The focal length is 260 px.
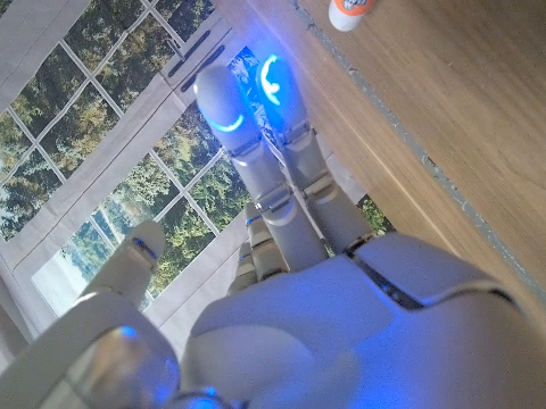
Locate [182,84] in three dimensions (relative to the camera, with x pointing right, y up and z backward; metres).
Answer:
(-0.193, 0.234, -0.541)

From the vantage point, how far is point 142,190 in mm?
545

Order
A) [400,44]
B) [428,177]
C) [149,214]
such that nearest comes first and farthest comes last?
[400,44] → [428,177] → [149,214]

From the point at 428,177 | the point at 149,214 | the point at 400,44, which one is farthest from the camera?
the point at 149,214

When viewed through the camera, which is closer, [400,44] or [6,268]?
[400,44]

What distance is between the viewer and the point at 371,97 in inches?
10.01

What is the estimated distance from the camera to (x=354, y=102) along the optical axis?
293mm

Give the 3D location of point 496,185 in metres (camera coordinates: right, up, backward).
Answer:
(0.164, 0.012, -0.192)

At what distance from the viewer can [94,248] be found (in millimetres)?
551

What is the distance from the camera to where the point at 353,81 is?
26.4 cm

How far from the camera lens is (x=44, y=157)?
578 millimetres

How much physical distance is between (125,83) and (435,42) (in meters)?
0.603

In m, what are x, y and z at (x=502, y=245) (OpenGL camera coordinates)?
(0.208, -0.035, -0.237)

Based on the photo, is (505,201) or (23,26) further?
(23,26)

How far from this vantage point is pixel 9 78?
59.6cm

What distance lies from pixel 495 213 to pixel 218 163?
44.4 cm

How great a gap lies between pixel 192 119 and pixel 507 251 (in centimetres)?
53.0

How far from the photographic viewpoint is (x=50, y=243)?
0.565 m

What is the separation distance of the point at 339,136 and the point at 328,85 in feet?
0.349

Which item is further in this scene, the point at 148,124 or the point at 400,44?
the point at 148,124

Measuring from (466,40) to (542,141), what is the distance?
6.4 centimetres

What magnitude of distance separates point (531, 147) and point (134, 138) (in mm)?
612

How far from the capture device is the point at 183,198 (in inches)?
21.10
